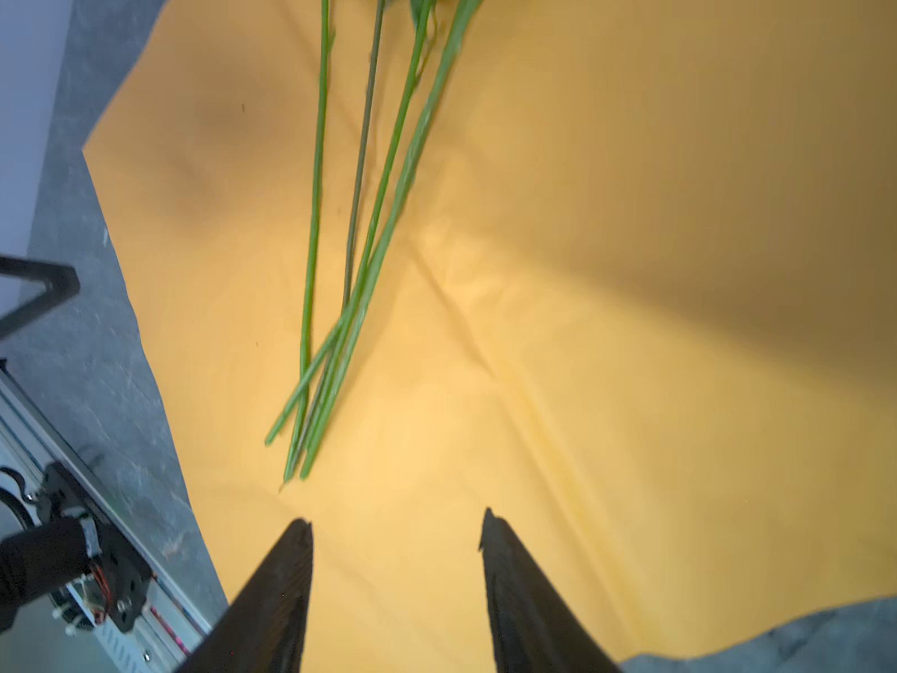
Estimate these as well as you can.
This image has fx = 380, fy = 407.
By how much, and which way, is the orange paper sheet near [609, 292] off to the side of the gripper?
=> right by 11.1 centimeters
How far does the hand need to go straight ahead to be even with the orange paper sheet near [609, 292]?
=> approx. 11.6 centimeters
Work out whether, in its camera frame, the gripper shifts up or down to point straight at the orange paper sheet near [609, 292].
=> up
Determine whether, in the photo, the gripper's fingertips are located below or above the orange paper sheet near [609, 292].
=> below
